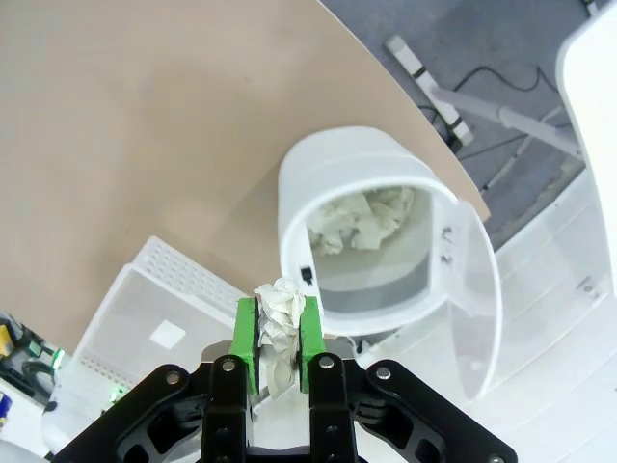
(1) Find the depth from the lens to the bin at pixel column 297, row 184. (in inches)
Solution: 9.8
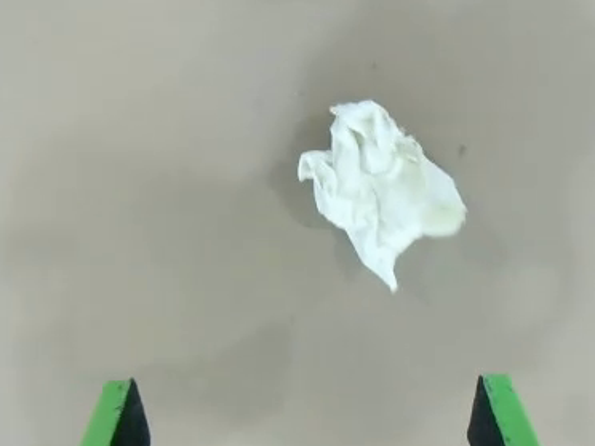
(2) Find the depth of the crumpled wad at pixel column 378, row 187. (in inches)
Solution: 8.0
